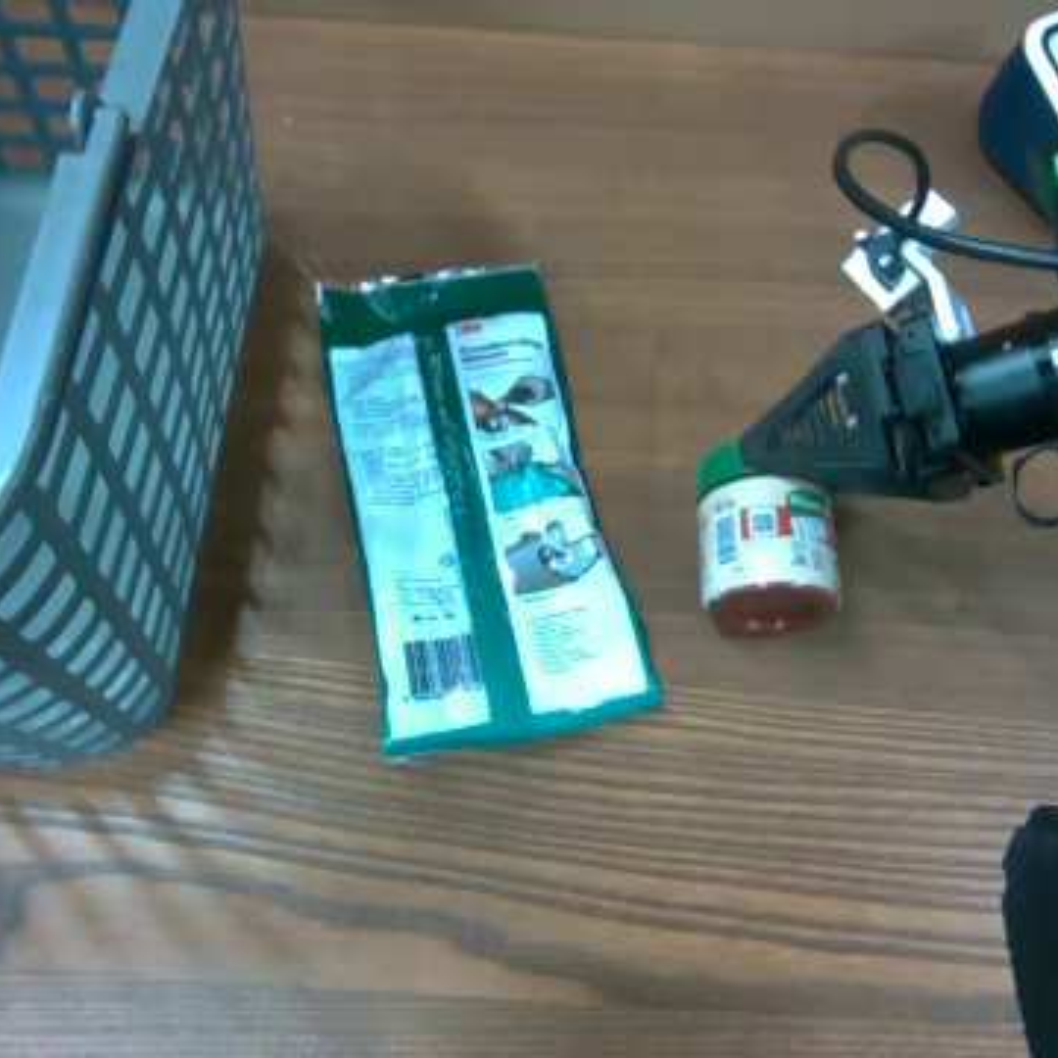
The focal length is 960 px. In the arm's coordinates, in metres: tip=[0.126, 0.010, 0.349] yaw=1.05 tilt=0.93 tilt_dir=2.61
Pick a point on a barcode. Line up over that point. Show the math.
Barcode: pixel (439, 659)
Where the gripper would land: (485, 983)
Gap right in the picture: about -0.025 m
Gap up in the picture: about 0.145 m
Picture right, in the arm's axes = (cos(yaw), sin(yaw)) = (cos(1.05), sin(1.05)) = (0.498, 0.867)
Picture up, in the arm's axes = (-sin(yaw), cos(yaw)) = (-0.867, 0.498)
Move = gap right * picture right + gap up * picture up = -0.025 * (0.498, 0.867) + 0.145 * (-0.867, 0.498) = (-0.138, 0.051) m
Target = tip + move = (0.126, 0.010) + (-0.138, 0.051) = (-0.012, 0.061) m
Distance to move = sqrt((-0.138)^2 + 0.051^2) = 0.147 m
Lined up already (within 0.02 m)? 0.147 >= 0.02, so no
